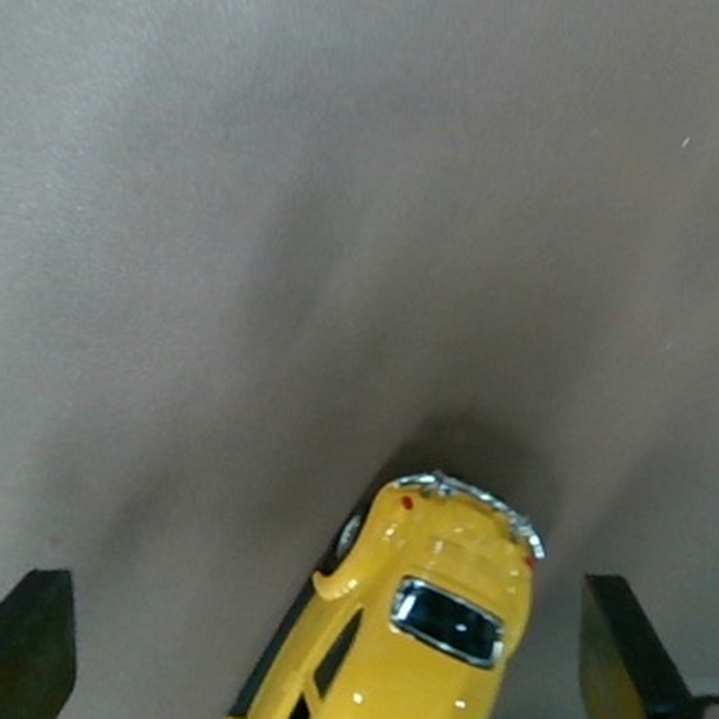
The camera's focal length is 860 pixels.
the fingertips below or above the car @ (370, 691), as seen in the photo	Above.
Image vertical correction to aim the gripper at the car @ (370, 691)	Down.
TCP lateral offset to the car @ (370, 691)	0.007 m right.
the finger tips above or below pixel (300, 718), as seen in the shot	Above.
